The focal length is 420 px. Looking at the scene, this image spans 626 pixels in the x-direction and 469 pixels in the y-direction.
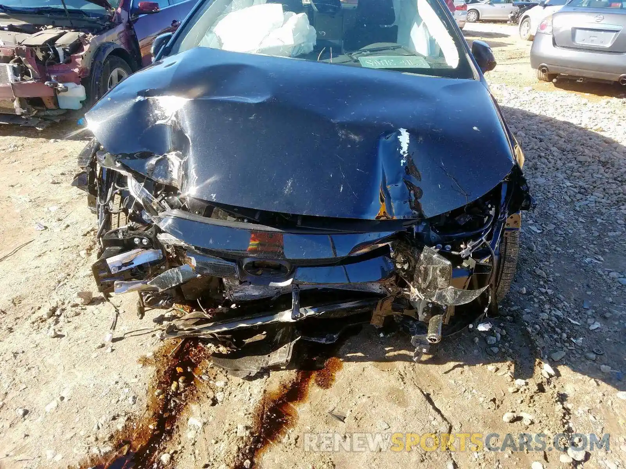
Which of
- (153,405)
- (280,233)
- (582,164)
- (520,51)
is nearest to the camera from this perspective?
(280,233)

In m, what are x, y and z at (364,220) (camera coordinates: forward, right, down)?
(1.93, 0.24, -0.06)

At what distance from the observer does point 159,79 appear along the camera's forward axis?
7.91 feet

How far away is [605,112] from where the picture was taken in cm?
584

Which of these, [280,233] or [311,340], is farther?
[311,340]

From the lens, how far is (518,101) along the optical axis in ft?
20.9

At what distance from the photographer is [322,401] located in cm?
227

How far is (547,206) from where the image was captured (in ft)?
13.2

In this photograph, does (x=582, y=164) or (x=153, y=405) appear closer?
(x=153, y=405)

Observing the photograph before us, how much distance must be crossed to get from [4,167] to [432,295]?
458 cm

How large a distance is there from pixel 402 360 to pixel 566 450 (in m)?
0.90

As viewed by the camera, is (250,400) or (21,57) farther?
(21,57)

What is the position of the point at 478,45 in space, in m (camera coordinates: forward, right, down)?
(3.29, 1.28, -1.47)

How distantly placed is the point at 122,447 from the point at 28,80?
4.55m

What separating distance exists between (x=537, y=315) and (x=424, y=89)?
1.66m

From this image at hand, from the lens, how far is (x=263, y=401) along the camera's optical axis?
89.3 inches

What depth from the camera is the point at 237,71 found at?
244 cm

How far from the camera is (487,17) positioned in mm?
14508

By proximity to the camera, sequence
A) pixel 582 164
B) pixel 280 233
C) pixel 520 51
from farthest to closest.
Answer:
1. pixel 520 51
2. pixel 582 164
3. pixel 280 233

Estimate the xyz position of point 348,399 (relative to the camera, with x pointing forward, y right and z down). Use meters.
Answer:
(2.29, 0.19, 0.89)

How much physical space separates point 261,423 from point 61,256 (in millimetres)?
2064

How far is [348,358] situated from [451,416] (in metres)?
0.63

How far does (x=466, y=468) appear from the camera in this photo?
2.01m
